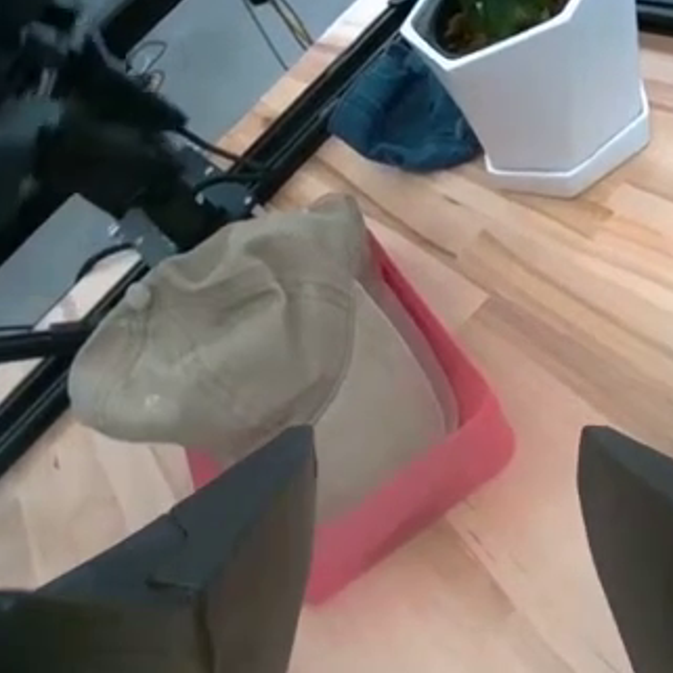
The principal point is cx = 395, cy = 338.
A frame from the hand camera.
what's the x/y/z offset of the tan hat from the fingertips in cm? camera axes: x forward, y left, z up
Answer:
[26.3, 8.3, 1.7]
